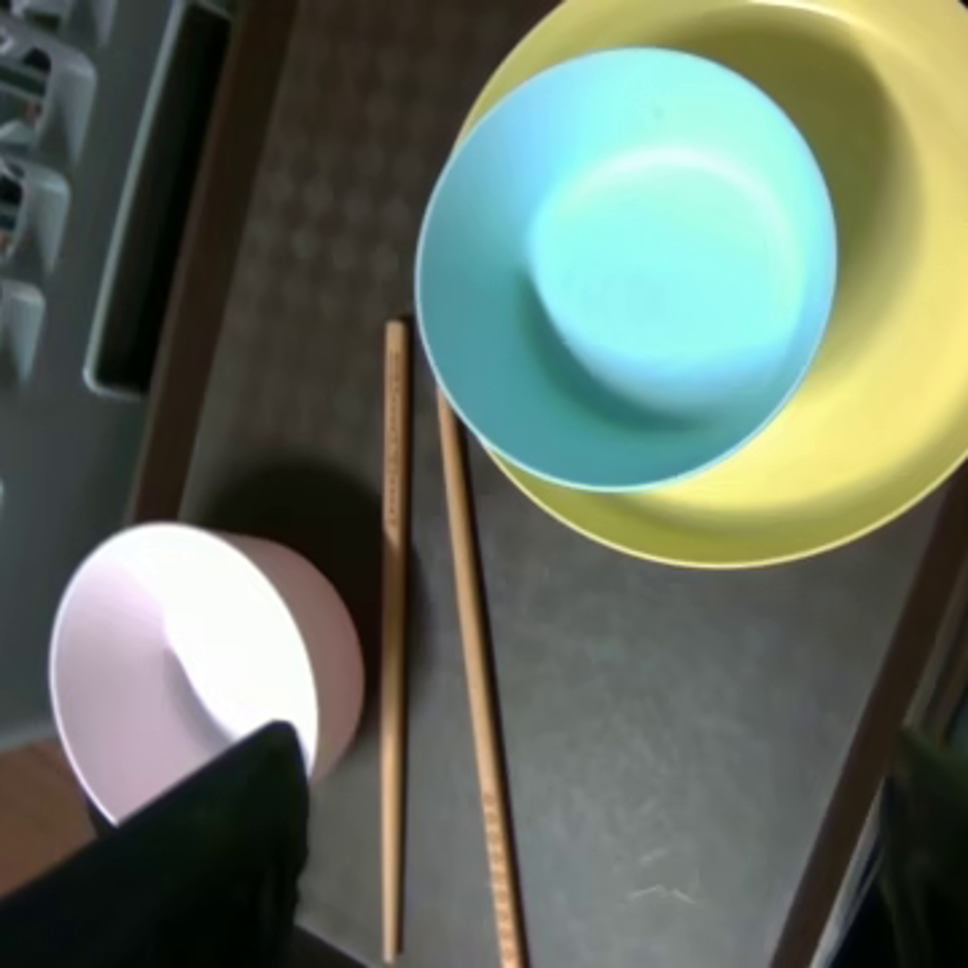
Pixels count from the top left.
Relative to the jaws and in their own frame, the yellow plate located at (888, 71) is 88 millimeters to the right, 75 millimeters up and 210 millimeters forward.
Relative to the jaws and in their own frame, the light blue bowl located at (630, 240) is 14 millimeters to the right, 24 millimeters up and 218 millimeters forward.
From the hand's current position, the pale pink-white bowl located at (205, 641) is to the left.
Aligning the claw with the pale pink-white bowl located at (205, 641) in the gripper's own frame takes 153 millimeters to the left and 132 millimeters down.
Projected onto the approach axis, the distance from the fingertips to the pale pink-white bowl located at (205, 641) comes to 218 millimeters.
